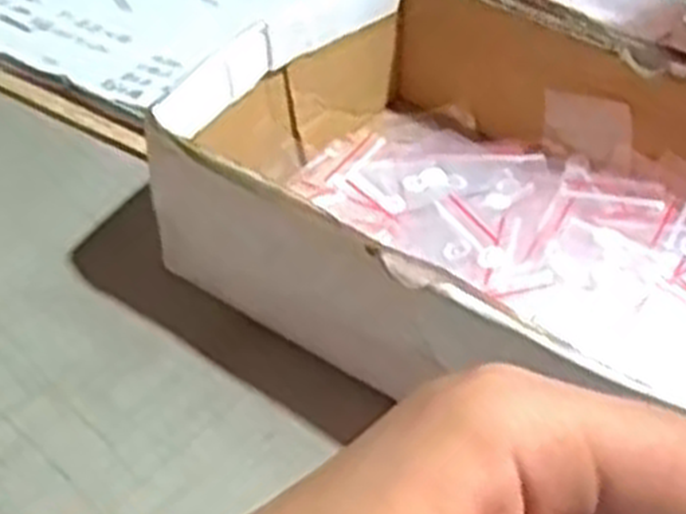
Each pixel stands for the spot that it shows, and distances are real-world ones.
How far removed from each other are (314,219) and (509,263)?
84 mm

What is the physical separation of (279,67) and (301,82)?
0.014m

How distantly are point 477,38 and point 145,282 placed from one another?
170 mm

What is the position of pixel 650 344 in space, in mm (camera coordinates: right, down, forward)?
(102, 29, 347)

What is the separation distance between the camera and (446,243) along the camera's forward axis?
1.273 feet

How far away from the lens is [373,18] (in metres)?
0.442

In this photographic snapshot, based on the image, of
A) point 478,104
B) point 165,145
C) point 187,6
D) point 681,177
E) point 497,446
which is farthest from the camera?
point 187,6

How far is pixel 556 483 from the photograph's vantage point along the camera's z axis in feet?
0.587

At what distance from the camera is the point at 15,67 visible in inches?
19.39

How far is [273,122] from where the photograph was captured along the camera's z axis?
0.428 metres

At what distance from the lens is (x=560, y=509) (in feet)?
0.592

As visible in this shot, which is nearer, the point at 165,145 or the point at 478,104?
the point at 165,145

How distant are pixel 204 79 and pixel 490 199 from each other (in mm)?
116

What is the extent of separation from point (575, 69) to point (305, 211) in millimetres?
153

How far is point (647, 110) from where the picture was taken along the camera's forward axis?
16.22 inches

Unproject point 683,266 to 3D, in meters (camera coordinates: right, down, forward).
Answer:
(0.123, 0.003, 0.378)

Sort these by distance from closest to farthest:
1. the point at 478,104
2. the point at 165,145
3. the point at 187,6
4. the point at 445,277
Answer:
the point at 445,277 < the point at 165,145 < the point at 478,104 < the point at 187,6

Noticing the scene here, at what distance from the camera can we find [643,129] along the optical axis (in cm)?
41.7

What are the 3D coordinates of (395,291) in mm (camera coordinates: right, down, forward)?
(16, 10, 316)

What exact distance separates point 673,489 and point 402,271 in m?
0.141

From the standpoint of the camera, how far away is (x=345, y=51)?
0.444 metres

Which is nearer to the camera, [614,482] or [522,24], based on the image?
[614,482]

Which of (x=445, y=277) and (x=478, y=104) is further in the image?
(x=478, y=104)
